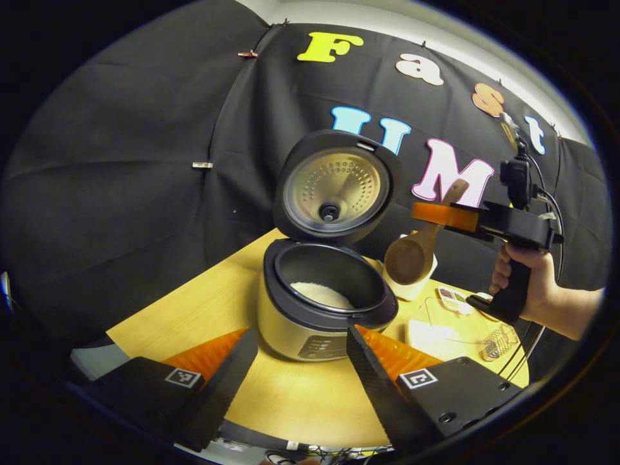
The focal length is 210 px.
### Can you tell if the white chopstick holder at (409, 291) is closer to the camera than the rice cooker at (312, 329)? Write 1 for yes and 0 for no.
0

### What is the distance between the camera and the spot at (208, 288), in inches? Number only.
16.2

### What distance is the spot at (433, 297) from the camera at, in inches? Number only.
23.9

### Report the depth value at the spot at (407, 360). Report lengths in inches. Number only.
3.4

### Tell me which of the spot at (150, 334) and the spot at (141, 297) is more distant from the lens.
spot at (141, 297)

### In this picture, how far from the camera is the spot at (365, 339), in inches? Number only.
4.6

